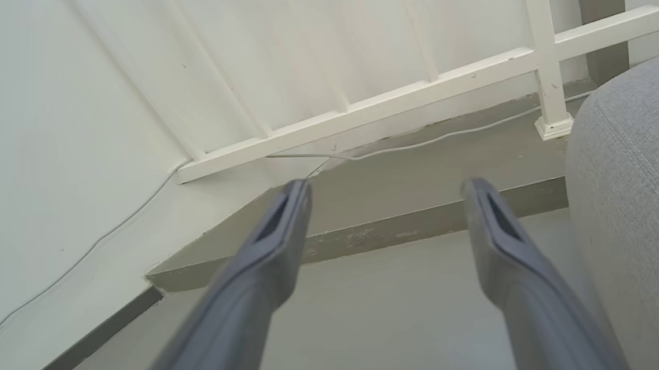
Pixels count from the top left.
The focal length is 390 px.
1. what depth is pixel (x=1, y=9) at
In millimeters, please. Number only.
731
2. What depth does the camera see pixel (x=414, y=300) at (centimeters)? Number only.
66.1
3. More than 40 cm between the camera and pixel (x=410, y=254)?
yes
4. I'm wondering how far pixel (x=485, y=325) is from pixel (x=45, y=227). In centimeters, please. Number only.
89.7
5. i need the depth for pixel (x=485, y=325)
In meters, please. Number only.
0.564
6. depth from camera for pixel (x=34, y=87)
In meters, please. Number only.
0.793
